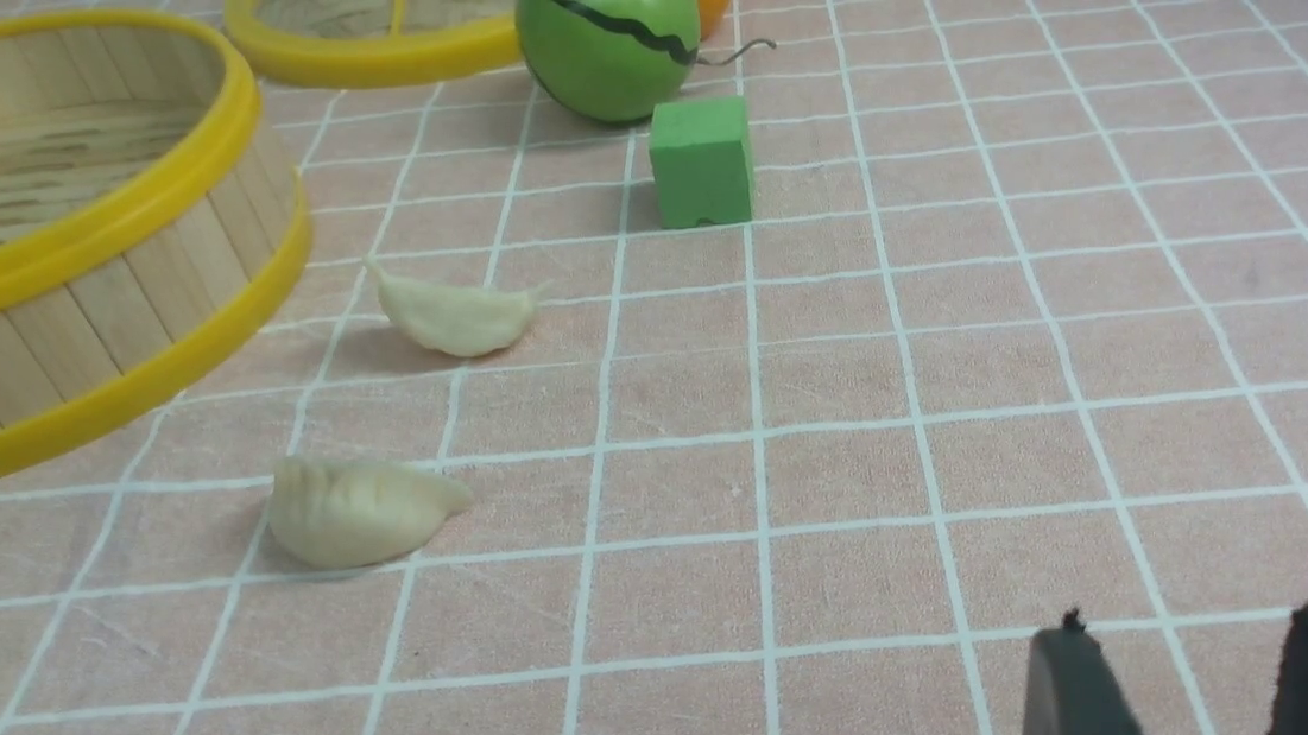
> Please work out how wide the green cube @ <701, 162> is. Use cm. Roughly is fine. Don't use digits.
four centimetres
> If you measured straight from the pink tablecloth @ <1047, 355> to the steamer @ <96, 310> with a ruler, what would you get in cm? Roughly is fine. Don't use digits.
thirty centimetres
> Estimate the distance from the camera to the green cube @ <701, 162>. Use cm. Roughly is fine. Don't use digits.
forty centimetres
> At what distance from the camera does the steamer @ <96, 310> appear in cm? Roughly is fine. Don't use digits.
thirty-three centimetres
